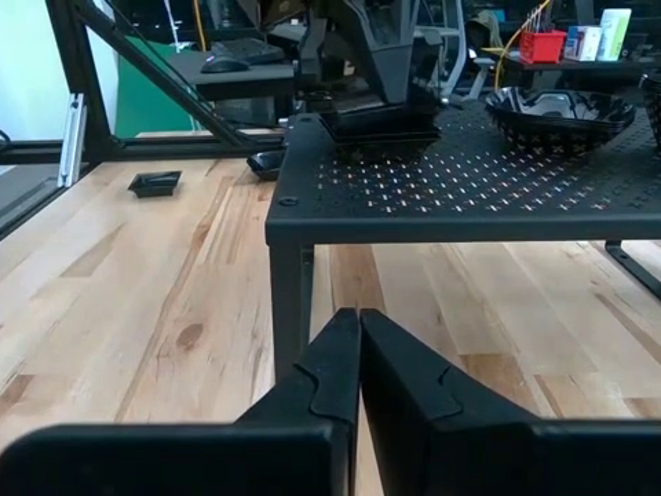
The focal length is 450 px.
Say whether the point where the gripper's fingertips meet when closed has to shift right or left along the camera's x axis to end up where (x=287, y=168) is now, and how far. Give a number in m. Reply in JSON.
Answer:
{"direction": "left", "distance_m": 0.032}

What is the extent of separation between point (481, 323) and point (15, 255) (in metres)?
0.445

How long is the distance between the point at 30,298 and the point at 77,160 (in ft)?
1.046

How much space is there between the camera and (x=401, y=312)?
359 millimetres

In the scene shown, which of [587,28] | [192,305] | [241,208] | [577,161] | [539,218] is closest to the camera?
[539,218]

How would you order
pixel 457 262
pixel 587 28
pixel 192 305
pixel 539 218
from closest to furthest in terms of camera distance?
pixel 539 218 < pixel 192 305 < pixel 457 262 < pixel 587 28

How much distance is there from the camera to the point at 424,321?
1.142 ft

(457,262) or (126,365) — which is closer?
(126,365)

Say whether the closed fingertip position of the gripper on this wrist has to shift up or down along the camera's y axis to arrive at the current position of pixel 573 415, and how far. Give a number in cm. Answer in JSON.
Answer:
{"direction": "down", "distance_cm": 8.1}

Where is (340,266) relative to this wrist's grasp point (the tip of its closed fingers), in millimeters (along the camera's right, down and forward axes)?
(2, -2, 310)

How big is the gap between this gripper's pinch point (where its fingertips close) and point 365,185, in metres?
0.128

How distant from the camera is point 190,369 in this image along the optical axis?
30.2 cm

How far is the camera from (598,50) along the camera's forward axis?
2.499 m

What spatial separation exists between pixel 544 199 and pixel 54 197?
0.580m

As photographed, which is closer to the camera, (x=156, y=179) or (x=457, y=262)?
(x=457, y=262)

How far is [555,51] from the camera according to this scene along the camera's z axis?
2.586 metres

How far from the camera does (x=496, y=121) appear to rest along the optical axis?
0.282m

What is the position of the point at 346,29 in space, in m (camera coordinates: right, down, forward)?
(0.010, -0.142, 0.290)

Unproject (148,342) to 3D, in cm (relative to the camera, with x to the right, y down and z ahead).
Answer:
(-13.5, 7.0, 32.6)

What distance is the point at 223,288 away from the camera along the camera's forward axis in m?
0.388

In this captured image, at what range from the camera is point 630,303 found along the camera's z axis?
369mm

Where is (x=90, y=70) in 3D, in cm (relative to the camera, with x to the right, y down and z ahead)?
(-34.4, -25.3, 62.6)

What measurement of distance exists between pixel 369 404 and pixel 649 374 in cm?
29.8

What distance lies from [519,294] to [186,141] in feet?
1.849

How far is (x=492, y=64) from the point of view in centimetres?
321.8

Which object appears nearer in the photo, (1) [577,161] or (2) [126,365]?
(1) [577,161]

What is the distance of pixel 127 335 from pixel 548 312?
1.079ft
